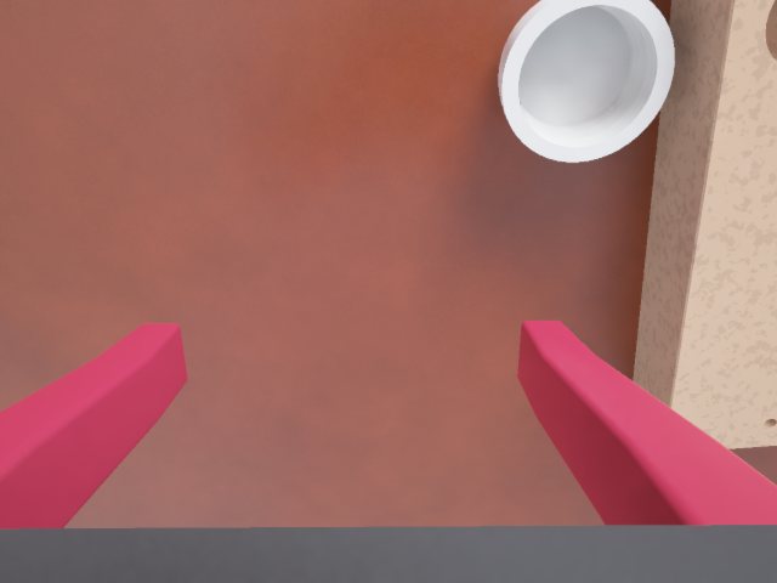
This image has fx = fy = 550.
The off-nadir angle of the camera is 32°.
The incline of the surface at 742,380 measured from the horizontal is 0°.
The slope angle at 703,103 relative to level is 90°.
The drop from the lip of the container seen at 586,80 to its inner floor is 0.6 inches.
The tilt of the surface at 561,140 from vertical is 3°.
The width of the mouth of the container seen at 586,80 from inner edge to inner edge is 1.4 inches.
